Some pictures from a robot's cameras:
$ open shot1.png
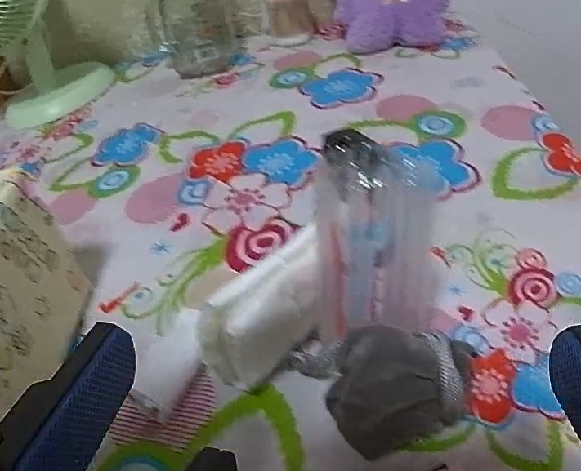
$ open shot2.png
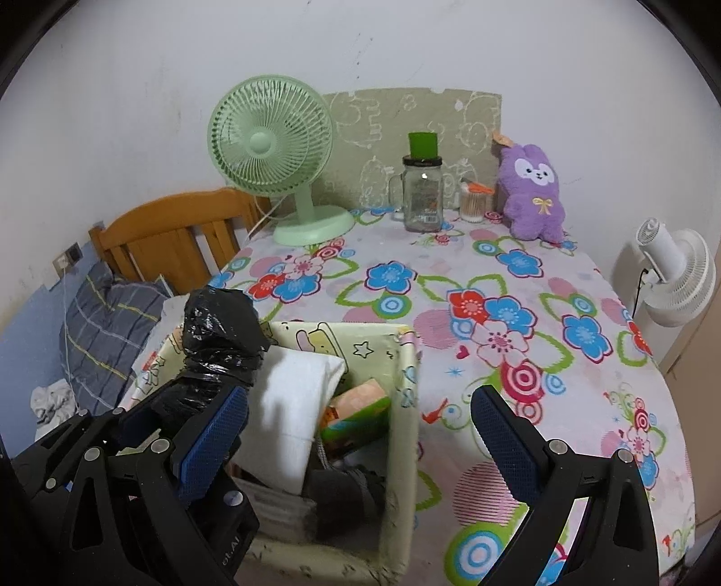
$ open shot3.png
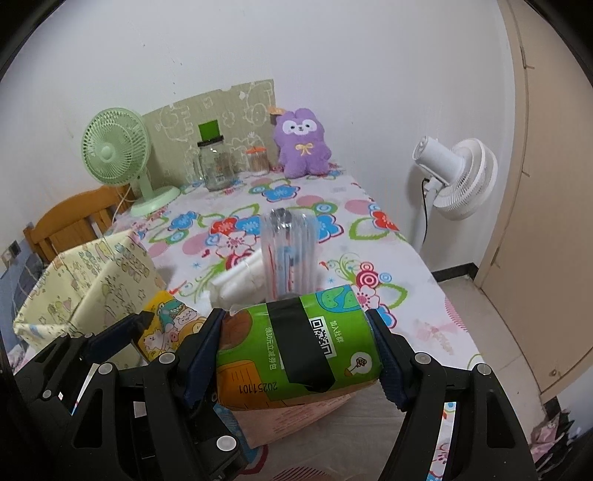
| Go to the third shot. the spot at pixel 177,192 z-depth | 61cm |
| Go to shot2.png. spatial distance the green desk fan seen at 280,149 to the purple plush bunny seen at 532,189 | 45cm |
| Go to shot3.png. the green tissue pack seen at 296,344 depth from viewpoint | 9cm |
